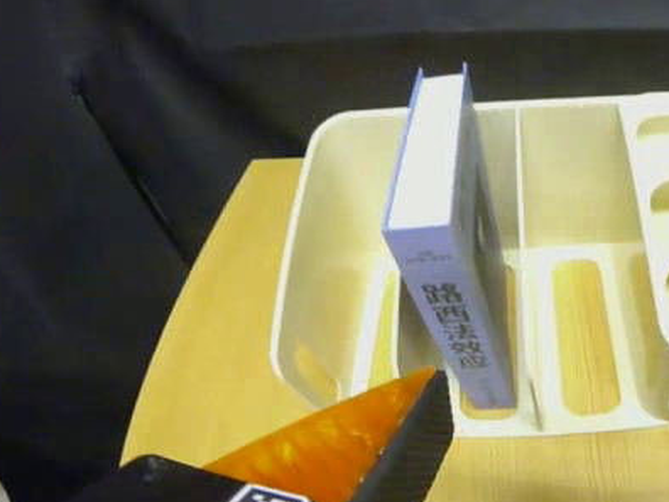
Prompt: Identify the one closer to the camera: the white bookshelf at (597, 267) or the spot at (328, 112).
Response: the white bookshelf at (597, 267)

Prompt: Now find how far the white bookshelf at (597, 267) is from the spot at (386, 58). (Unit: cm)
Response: approx. 32.2 cm

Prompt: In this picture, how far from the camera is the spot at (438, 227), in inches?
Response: approx. 8.9 in

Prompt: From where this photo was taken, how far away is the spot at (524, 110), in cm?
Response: approx. 36.2 cm

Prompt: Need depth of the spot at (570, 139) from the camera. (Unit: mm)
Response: approx. 371 mm

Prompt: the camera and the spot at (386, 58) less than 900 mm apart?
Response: yes

